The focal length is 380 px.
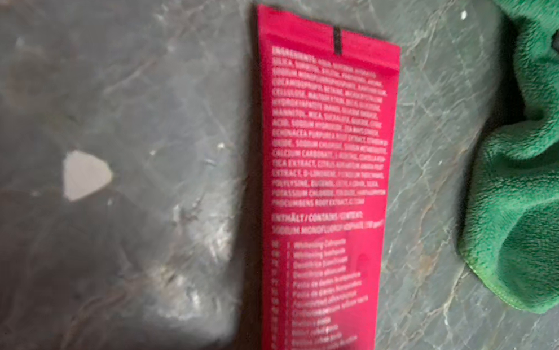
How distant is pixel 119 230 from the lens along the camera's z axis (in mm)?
83

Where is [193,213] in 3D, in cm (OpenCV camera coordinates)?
(-1.9, 0.8, 9.0)

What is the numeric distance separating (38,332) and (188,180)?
39 mm

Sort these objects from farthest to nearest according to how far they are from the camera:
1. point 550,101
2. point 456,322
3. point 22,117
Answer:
point 456,322 → point 550,101 → point 22,117

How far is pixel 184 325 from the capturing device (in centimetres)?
9.4

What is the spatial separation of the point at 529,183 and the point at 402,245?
0.180ft

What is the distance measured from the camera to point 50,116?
0.241 feet

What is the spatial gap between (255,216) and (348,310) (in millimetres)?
33

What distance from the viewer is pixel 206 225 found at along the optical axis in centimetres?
9.2

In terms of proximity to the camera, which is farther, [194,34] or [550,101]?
[550,101]

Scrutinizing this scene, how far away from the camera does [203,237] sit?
93 millimetres

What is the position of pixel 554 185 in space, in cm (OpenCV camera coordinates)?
(10.3, 0.4, 13.1)

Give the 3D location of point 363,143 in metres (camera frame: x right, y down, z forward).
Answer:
(0.022, -0.008, 0.098)

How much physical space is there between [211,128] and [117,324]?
0.04 metres

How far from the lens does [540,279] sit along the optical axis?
0.15 metres

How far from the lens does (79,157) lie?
0.252ft

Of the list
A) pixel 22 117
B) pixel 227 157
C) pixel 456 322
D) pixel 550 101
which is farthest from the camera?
pixel 456 322

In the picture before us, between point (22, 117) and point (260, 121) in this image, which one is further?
point (260, 121)

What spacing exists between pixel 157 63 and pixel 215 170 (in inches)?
0.98

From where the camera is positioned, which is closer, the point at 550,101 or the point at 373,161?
the point at 373,161

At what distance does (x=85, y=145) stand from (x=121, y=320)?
36 mm

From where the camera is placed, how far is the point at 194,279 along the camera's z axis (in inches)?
3.66

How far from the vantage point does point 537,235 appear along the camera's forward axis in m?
0.15
